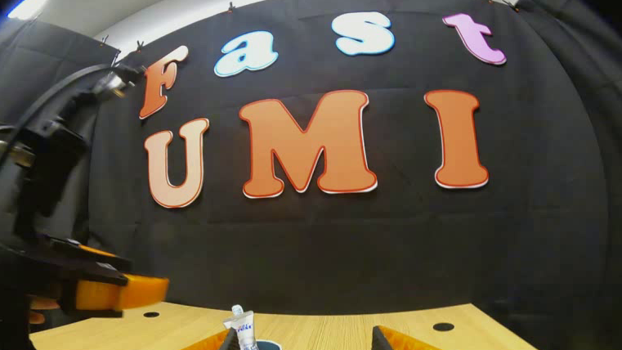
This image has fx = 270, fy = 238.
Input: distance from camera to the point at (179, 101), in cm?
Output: ~82.5 cm
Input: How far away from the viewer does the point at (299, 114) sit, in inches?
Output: ~27.5 in
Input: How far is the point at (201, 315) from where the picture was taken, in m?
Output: ~0.595 m
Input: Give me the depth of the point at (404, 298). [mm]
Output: ~566 mm
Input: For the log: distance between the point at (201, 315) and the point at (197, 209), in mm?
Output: ~355 mm
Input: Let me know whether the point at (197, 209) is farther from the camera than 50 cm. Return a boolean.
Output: True
